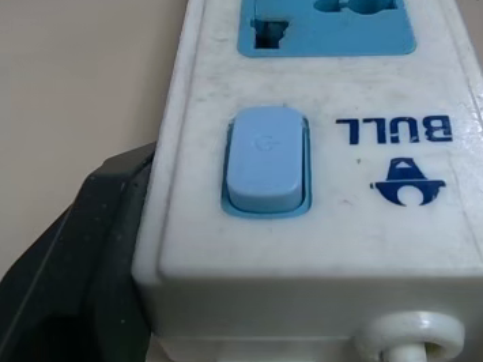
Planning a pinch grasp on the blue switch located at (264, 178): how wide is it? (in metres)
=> about 0.011 m
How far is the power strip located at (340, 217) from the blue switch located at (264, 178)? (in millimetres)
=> about 12 mm
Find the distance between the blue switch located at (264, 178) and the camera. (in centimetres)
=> about 7.5 cm
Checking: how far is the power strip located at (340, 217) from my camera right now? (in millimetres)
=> about 74 mm
